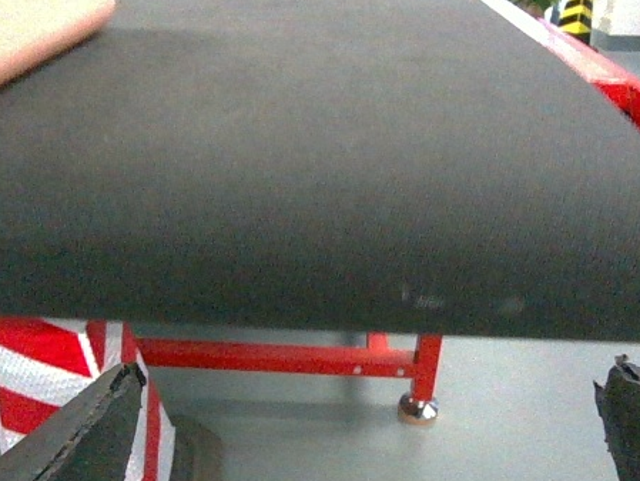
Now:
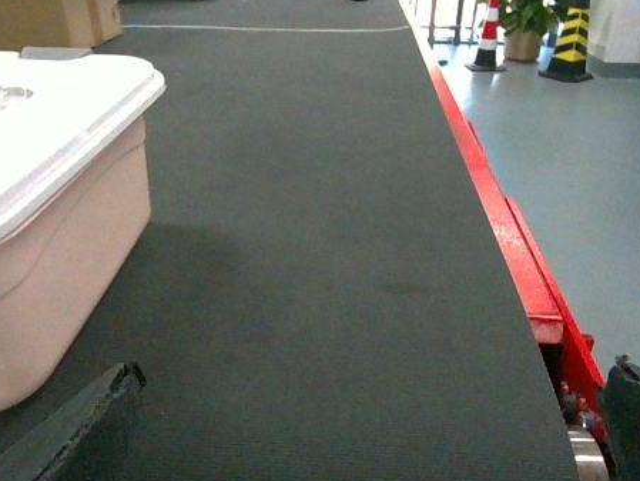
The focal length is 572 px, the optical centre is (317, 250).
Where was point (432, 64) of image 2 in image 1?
out of view
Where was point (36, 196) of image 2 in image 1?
out of view
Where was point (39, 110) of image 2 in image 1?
out of view
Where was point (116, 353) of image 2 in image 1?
[52, 96]
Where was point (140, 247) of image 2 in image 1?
[99, 40]
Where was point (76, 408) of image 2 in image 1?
on the gripper
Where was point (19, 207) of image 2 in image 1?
out of view
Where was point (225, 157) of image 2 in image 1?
[210, 1]
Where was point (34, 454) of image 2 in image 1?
on the gripper
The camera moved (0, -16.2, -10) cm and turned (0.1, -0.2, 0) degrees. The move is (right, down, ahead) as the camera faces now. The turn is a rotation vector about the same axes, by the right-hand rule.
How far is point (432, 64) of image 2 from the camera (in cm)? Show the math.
Match in image 1: out of view, so can't triangulate
Depth ≈ 117.7 cm
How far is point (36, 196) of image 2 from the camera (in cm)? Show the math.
Match in image 1: out of view, so can't triangulate
Depth ≈ 31.5 cm
